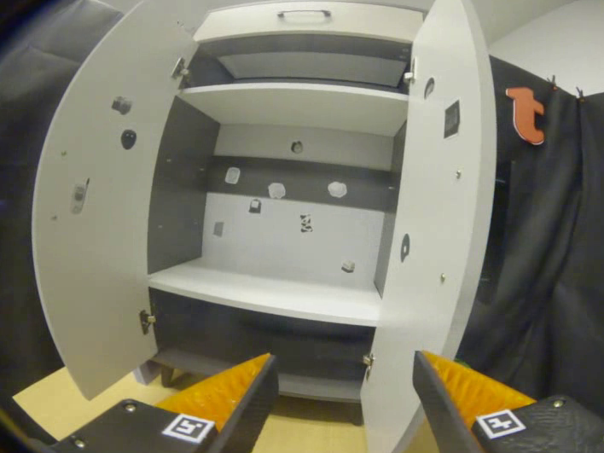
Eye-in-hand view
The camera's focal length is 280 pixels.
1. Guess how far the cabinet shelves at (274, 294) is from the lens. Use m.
0.557
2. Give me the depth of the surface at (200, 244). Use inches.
28.7
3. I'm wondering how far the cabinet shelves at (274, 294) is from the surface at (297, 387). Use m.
0.252
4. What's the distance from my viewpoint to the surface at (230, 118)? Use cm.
64.3
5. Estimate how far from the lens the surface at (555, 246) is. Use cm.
68.2
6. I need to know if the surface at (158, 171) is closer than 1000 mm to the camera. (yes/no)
yes
